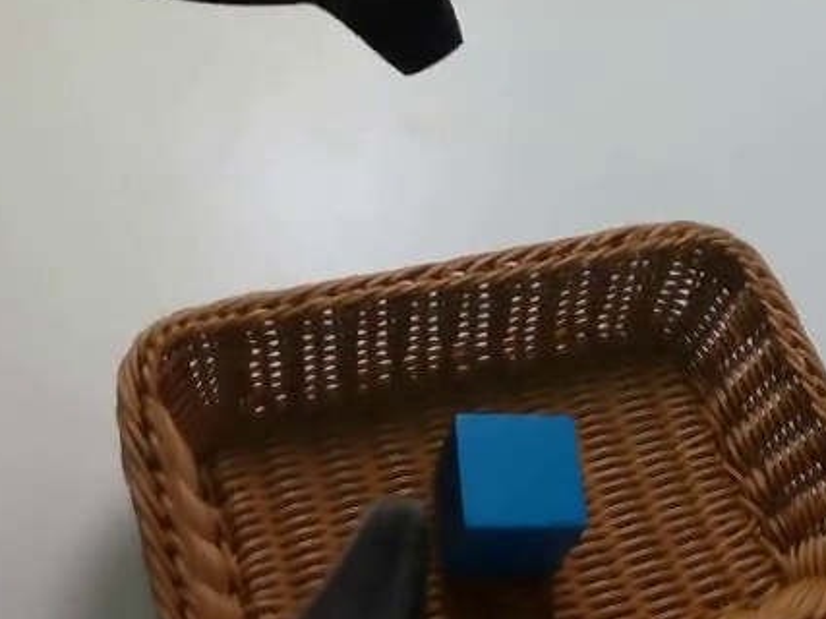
Quick one: is the blue cube at pixel [515, 490] under 3 cm wide? Reply YES or NO.
Answer: NO
depth of the basket at pixel [794, 432]
Answer: roughly 53.9 cm
How far is the basket at pixel [794, 432] away from the blue cube at pixel [515, 490]?
Answer: roughly 14.8 cm
